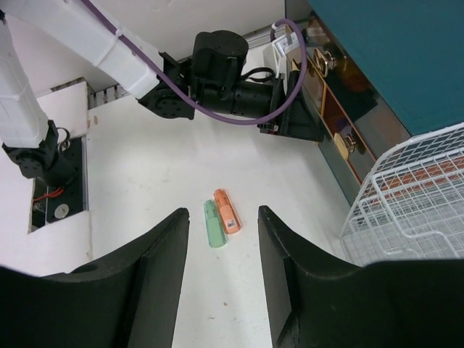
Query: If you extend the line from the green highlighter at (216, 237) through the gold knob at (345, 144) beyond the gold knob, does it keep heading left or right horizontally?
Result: right
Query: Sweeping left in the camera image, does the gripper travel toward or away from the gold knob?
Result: away from
